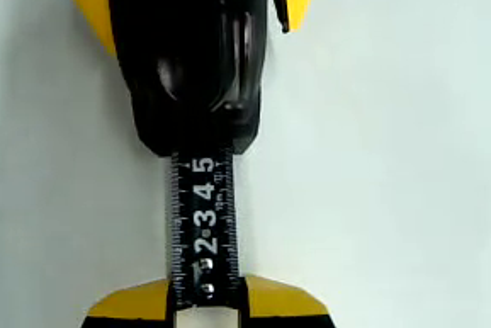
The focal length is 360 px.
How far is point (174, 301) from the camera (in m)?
0.102
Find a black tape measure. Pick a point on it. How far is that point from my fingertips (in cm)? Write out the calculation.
Where the fingertips would meet: at (221, 278), depth: about 12.5 cm
Black tape measure: at (203, 274), depth: about 11.3 cm
Ahead = object depth - fingertip depth = 11.3 - 12.5 = -1.2 cm
Right of the fingertips: about -0.7 cm
Down from the fingertips: about -0.8 cm
Total distance = sqrt(ahead^2 + right^2 + down^2) = sqrt((-1.2)^2 + (-0.7)^2 + (-0.8)^2) = 1.6 cm
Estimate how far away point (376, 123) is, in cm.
14.4
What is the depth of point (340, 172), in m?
0.137
